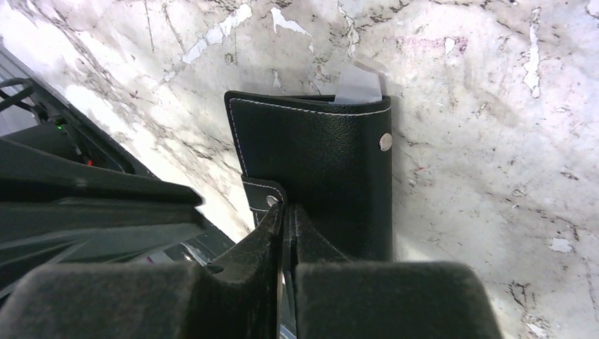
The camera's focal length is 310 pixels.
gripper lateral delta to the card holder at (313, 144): 12 mm to the right.
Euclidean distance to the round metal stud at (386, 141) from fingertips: 60 mm.
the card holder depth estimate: 124 mm.
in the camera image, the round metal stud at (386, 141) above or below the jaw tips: Above.
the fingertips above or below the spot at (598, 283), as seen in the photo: Above.
